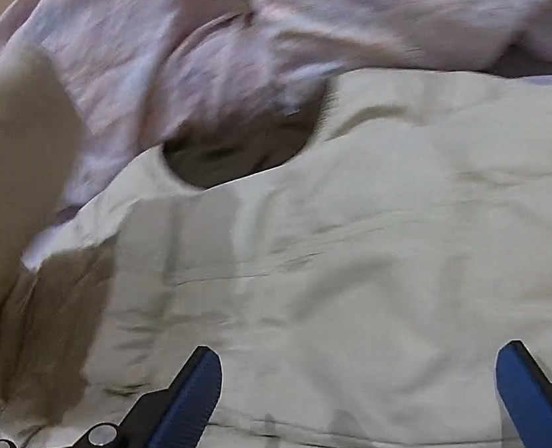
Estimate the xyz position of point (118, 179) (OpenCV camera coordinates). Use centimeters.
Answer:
(-16.9, -4.8, 41.2)

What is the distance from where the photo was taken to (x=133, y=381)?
23.8 cm

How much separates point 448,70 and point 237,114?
0.19m

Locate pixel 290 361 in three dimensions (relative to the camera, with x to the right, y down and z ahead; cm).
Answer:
(0.6, 6.6, 19.1)

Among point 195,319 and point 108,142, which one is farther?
point 108,142

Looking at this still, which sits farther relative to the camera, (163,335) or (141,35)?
(141,35)

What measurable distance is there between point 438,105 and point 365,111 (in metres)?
0.05

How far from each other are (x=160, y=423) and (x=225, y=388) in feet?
0.42

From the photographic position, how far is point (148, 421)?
8.2 centimetres

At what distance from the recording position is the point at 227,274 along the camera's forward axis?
26.2 centimetres

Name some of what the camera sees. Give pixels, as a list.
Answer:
- cream puffer jacket (393, 274)

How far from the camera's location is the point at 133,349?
257 mm

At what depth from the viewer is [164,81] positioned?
38.3 centimetres

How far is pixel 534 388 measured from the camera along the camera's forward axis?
79 millimetres

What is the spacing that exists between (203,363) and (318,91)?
0.27 metres

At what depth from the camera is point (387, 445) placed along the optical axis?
135 mm

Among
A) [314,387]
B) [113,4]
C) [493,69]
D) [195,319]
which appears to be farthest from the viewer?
[113,4]

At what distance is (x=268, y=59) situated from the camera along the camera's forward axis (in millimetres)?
353
